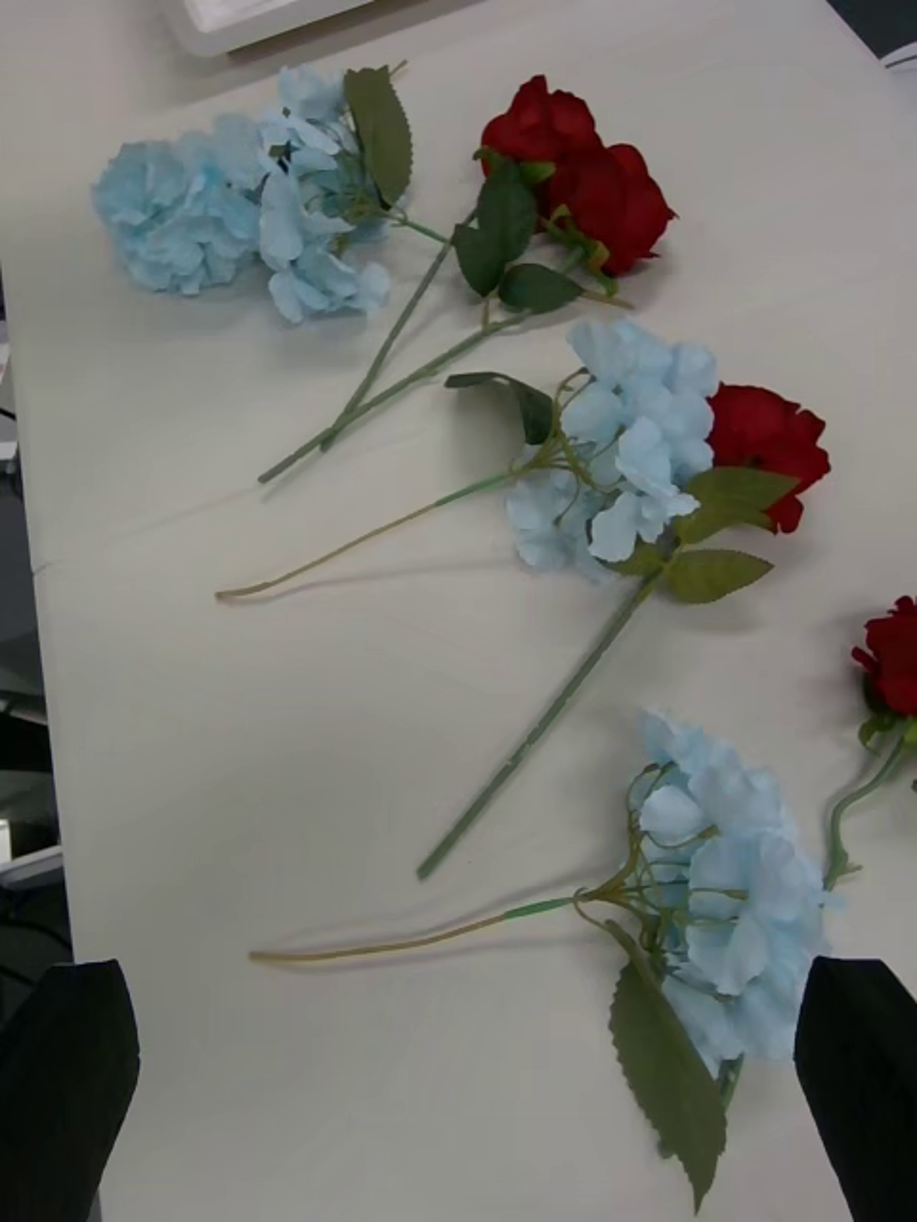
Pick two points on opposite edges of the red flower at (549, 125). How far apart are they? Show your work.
Real span: about 5.2 cm
Endpoints: (529, 160), (569, 94)
Span in pixels = sqrt((569 - 529)^2 + (160 - 94)^2) = 77 px
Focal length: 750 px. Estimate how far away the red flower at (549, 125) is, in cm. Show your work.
Distance from the camera = focal length * real span / span in pixels = 750 * 5.2 / 77 = 50.6 cm
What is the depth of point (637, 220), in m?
0.49
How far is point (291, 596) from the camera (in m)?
0.48
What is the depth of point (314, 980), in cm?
39.3
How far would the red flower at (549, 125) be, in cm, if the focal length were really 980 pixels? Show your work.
Distance from the camera = focal length * real span / span in pixels = 980 * 5.2 / 77 = 66.2 cm
